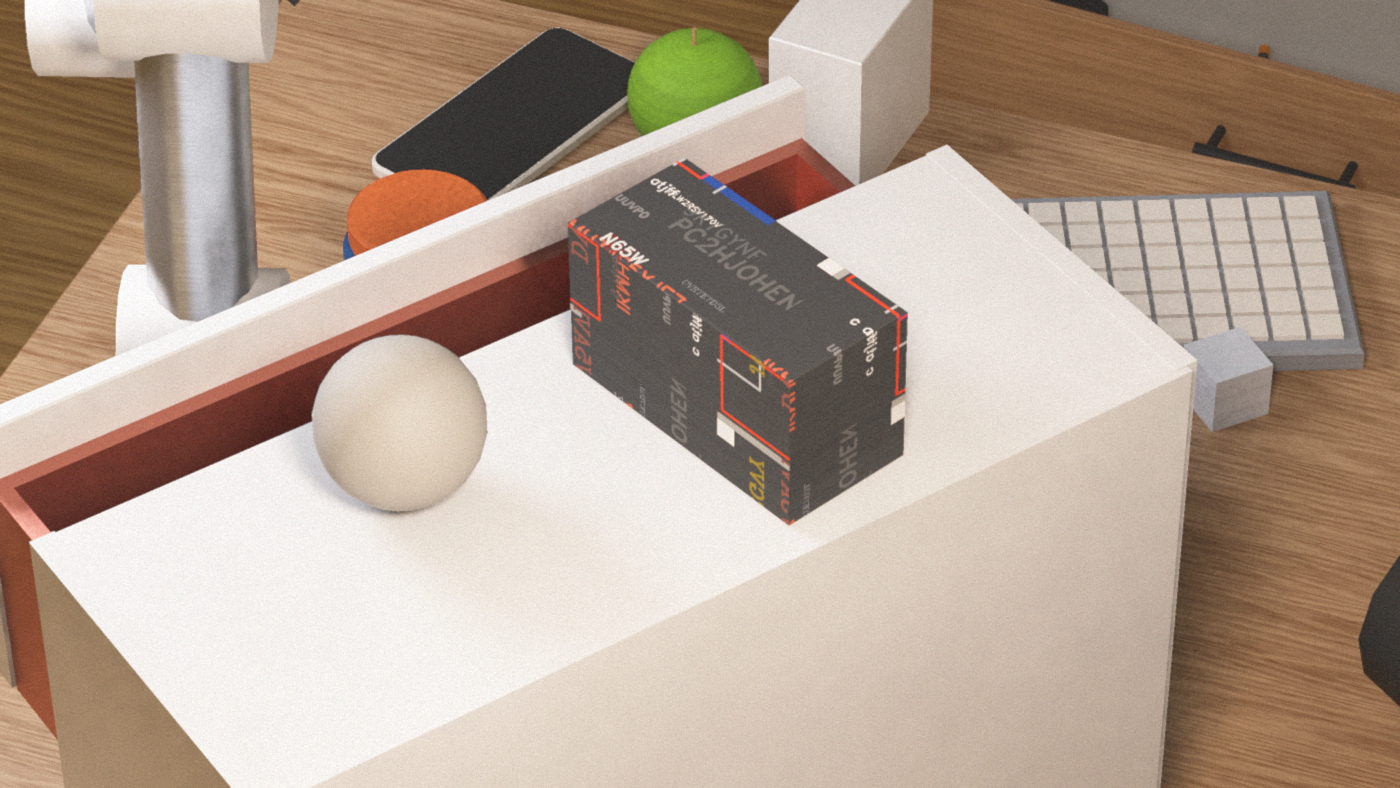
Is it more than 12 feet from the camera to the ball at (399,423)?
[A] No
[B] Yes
A
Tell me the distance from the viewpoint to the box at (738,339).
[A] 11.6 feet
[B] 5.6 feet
B
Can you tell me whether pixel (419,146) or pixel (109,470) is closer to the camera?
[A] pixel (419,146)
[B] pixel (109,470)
B
